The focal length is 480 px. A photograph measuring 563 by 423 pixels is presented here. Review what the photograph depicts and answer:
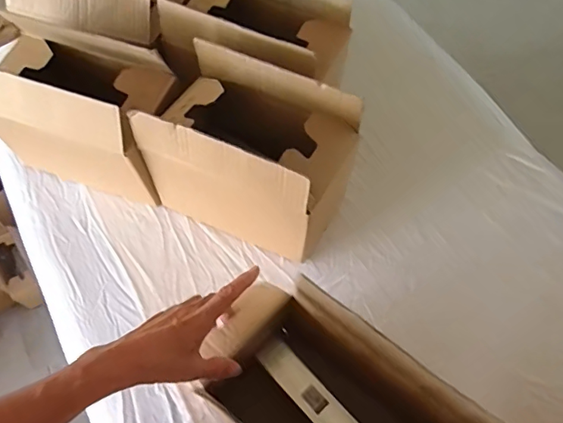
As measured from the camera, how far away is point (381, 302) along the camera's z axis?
0.674m

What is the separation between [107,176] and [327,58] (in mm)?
625

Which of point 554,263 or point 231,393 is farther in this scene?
point 554,263

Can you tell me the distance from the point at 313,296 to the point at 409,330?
13.90 inches

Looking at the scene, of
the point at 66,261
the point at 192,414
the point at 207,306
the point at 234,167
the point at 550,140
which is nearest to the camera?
the point at 207,306

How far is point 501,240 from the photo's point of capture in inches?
29.35

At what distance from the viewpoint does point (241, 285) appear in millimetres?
460

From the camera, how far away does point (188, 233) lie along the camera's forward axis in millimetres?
701

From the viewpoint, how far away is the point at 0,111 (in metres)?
0.584

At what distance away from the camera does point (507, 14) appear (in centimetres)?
193.1

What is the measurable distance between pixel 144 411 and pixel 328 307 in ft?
0.960

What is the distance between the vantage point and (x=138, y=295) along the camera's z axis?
0.664 m

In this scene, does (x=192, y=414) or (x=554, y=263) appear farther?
(x=554, y=263)

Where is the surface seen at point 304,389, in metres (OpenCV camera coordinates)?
(0.025, 0.198, 0.530)

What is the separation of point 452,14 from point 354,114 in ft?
5.470

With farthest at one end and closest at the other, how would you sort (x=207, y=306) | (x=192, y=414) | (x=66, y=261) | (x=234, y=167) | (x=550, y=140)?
(x=550, y=140) → (x=66, y=261) → (x=192, y=414) → (x=234, y=167) → (x=207, y=306)

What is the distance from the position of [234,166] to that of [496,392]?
499mm

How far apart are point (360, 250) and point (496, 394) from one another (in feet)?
0.921

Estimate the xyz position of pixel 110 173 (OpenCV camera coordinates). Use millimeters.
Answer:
(-391, -88, 1081)

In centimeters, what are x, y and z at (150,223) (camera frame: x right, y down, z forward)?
(-19.7, 1.8, 71.0)

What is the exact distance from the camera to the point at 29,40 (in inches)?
25.54

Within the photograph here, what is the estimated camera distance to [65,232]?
2.316ft

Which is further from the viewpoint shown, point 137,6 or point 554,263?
point 554,263
